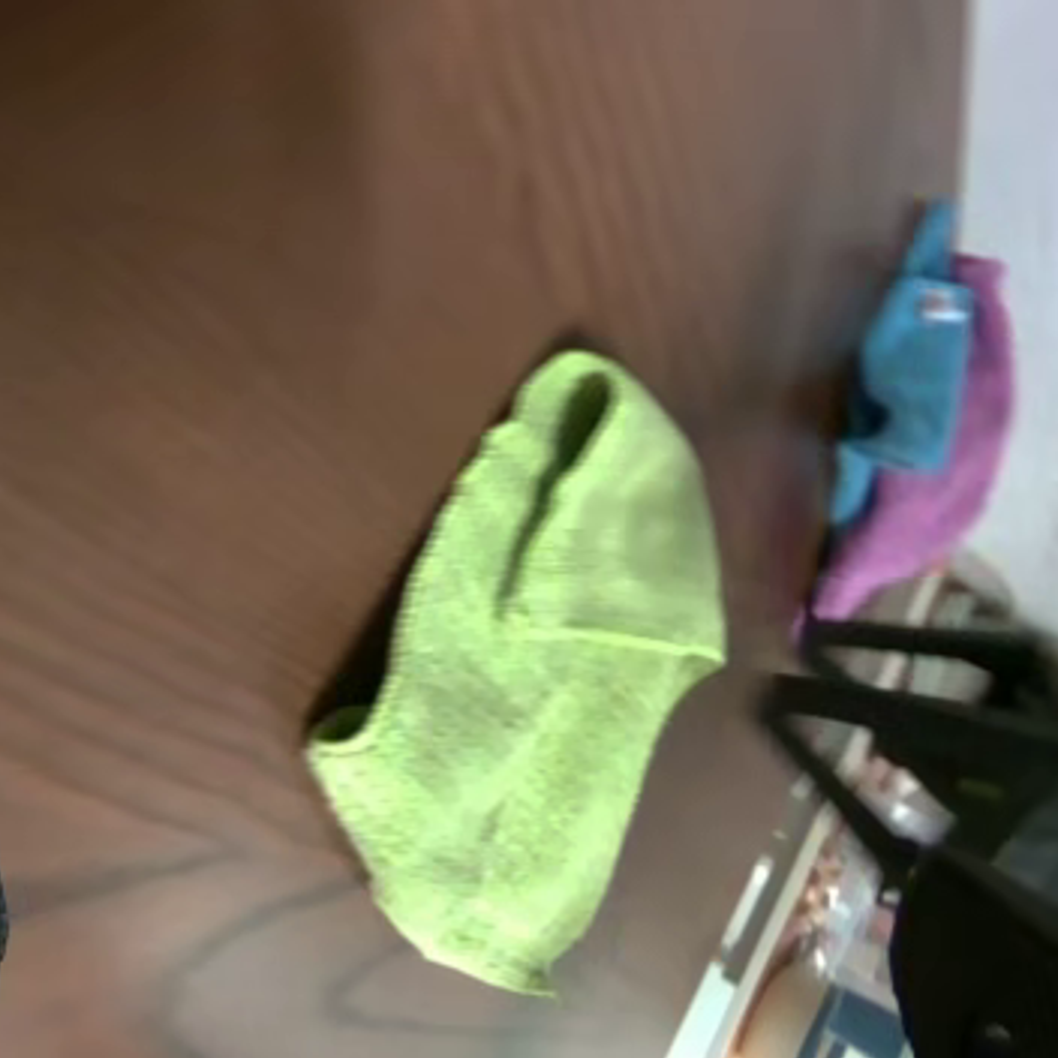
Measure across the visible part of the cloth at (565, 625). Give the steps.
Actual span ≈ 19.8 cm
Endpoints: (397, 926), (675, 431)
Apparent span = √((675 - 397)² + (926 - 431)²) = 568 px
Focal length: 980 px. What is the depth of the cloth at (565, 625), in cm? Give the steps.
Depth = focal length × actual span / apparent span = 980 × 19.8 / 568 = 34.2 cm
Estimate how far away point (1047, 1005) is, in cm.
7.2
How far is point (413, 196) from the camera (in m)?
0.226
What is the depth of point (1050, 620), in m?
1.365
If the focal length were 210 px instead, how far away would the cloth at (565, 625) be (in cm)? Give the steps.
Depth = focal length × actual span / apparent span = 210 × 19.8 / 568 = 7.3 cm
